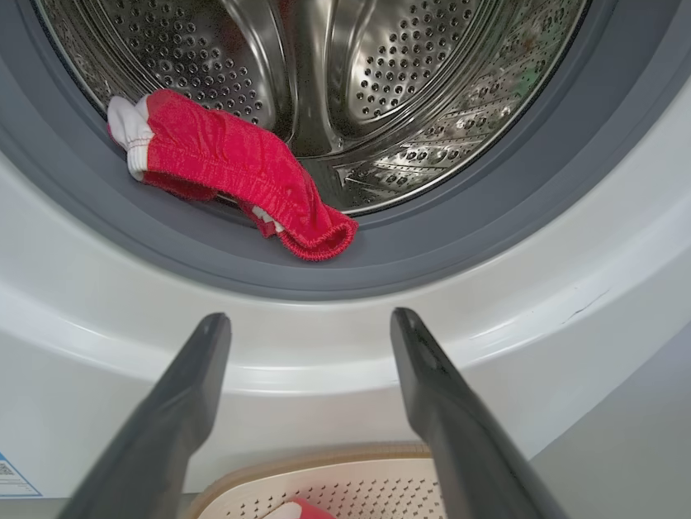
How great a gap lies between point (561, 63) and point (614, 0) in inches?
1.42

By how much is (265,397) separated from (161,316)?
3.77 inches

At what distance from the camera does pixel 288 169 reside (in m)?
0.223

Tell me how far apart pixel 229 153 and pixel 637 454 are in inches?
25.05

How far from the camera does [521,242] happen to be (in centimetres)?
24.4

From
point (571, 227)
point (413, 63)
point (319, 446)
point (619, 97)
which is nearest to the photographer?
point (619, 97)

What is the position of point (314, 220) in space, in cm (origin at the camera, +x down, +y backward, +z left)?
(-2.3, -23.7, 1.8)

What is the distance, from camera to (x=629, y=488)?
0.502m

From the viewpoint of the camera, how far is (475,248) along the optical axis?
0.784ft

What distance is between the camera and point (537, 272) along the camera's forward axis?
0.859ft

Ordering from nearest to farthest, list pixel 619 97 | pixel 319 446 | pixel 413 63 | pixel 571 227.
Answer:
pixel 619 97 → pixel 571 227 → pixel 319 446 → pixel 413 63

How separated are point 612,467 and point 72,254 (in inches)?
24.84

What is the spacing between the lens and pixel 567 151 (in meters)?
0.211

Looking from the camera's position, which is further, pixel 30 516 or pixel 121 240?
pixel 30 516

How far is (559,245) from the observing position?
0.249 meters

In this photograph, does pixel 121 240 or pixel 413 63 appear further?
pixel 413 63

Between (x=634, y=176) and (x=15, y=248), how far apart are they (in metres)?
0.321

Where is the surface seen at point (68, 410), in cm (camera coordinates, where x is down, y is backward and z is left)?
(10.3, -26.2, 18.8)

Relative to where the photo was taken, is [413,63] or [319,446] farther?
[413,63]

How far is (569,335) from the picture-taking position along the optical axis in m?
0.288

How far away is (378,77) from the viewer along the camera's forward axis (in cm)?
44.7

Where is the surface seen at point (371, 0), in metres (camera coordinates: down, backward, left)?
(-0.262, -0.401, -0.027)

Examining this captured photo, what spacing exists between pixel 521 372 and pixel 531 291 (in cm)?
7.9
